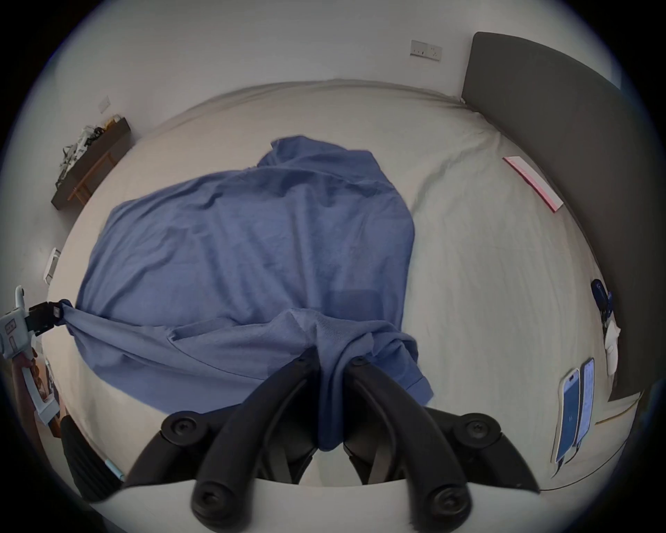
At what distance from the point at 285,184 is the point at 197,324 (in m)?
0.20

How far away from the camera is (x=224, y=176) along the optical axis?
27.7 cm

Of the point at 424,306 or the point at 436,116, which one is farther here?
the point at 436,116

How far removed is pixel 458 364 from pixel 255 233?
26.7 centimetres

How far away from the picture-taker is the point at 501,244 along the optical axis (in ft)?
0.72

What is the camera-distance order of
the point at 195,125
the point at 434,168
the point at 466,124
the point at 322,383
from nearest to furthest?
the point at 322,383
the point at 434,168
the point at 466,124
the point at 195,125

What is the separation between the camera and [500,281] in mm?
192

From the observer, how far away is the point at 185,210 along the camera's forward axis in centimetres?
25.3

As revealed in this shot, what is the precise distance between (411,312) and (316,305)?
9.3 centimetres

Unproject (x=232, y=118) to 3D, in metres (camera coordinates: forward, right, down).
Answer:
(0.481, -0.339, -0.498)

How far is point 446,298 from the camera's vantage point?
186 mm

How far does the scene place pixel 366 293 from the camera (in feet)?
0.60

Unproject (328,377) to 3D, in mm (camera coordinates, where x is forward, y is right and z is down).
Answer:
(89, -2, 56)

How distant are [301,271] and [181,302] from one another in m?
0.15

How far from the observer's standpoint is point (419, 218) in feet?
0.78

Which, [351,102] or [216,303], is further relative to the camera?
[351,102]

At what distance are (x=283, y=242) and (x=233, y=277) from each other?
0.222 ft

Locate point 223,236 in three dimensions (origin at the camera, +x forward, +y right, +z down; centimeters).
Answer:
(22.4, -14.0, -3.9)

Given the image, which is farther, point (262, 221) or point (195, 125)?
point (195, 125)

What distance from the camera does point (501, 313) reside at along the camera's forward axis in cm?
17.3

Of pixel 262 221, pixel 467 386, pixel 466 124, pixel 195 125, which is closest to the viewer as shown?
pixel 467 386

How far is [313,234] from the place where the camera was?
0.714 feet

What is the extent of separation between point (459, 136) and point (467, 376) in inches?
22.33
